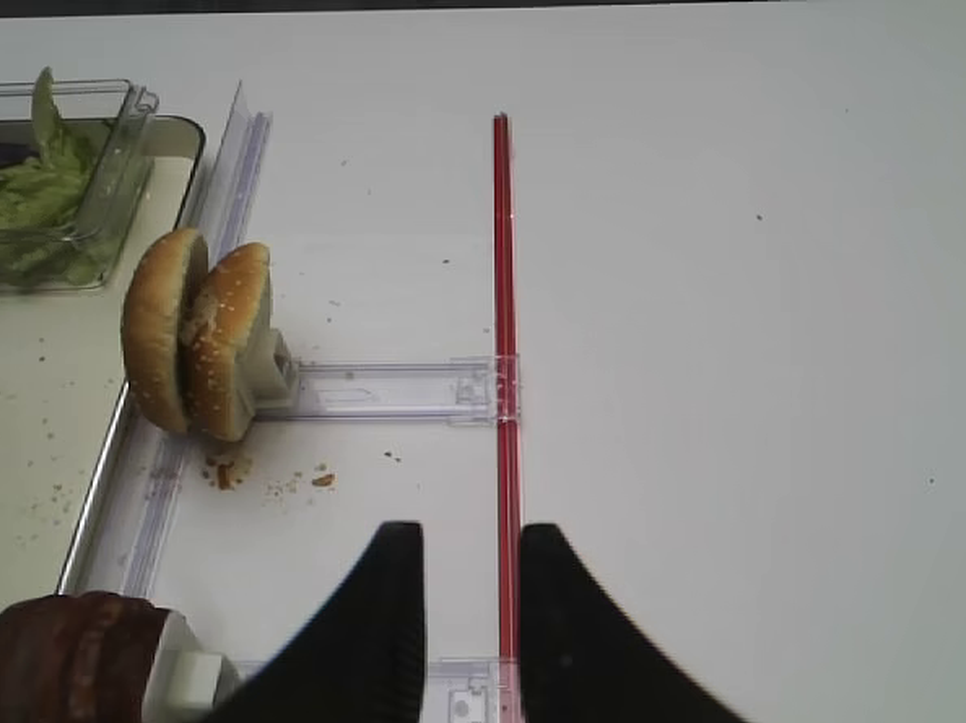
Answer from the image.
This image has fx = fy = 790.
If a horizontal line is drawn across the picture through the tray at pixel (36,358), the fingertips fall below it.
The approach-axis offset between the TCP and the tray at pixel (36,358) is 28 centimeters.
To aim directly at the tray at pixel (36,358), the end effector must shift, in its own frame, down.
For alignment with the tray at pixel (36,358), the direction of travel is left.
